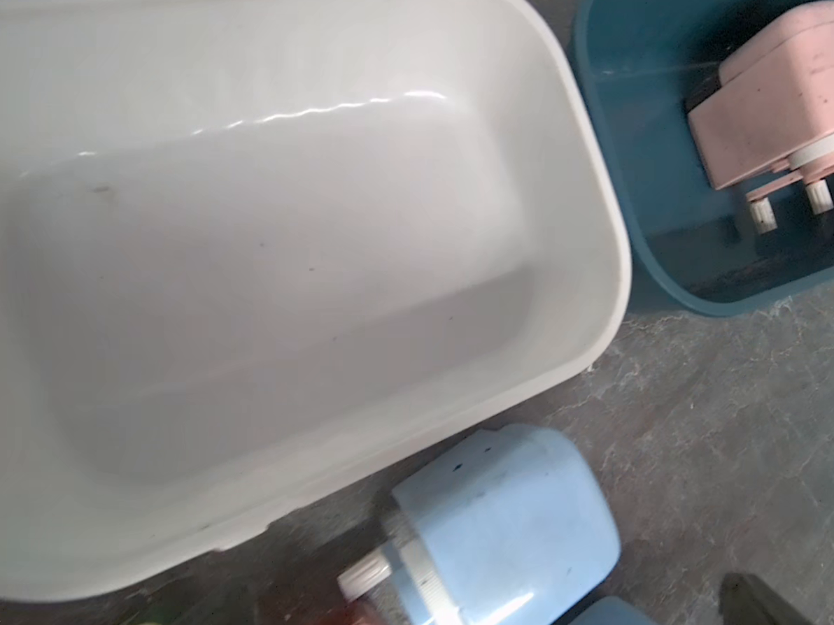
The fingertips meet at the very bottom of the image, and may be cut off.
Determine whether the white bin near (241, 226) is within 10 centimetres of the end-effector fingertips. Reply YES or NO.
NO.
